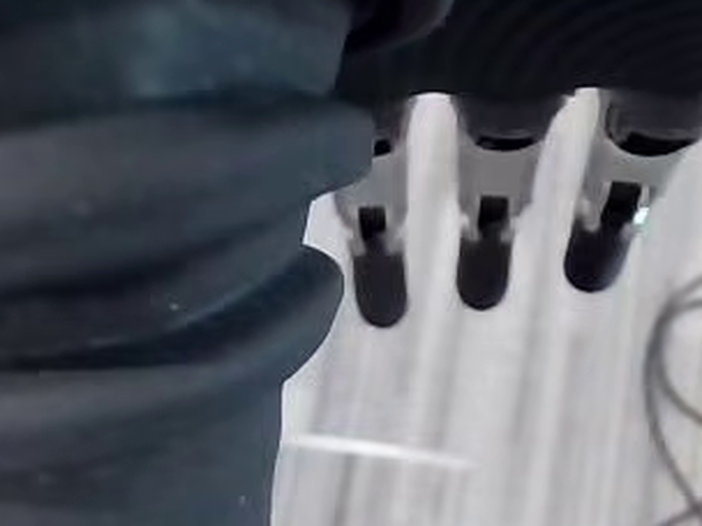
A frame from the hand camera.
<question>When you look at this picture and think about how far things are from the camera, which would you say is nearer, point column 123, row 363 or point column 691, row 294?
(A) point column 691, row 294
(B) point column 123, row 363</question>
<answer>B</answer>
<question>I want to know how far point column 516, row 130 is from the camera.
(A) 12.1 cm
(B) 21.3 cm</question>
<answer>A</answer>
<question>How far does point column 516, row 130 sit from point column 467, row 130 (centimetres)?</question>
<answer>1.5 cm</answer>
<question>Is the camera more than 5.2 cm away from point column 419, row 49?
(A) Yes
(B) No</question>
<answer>A</answer>
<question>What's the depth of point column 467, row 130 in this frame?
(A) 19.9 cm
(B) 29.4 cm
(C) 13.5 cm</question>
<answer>C</answer>
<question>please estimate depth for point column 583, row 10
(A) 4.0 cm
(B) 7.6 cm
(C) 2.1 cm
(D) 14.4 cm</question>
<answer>B</answer>
